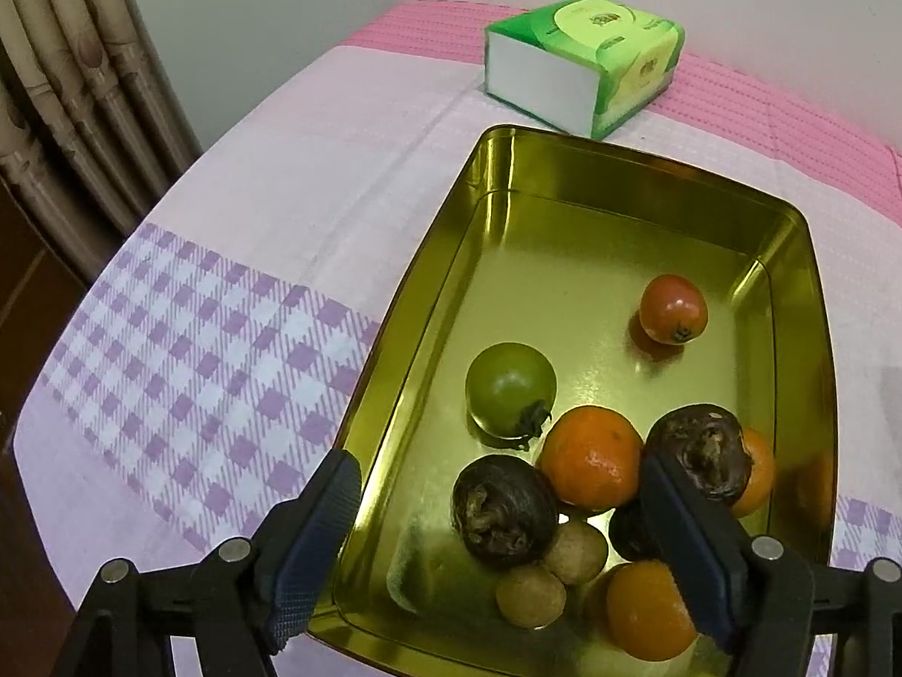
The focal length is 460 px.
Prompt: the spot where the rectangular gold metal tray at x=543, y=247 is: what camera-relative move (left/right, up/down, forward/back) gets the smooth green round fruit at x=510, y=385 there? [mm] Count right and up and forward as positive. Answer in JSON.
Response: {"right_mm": 19, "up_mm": 64, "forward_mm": 72}

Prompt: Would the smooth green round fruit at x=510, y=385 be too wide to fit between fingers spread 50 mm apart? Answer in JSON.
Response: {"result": false}

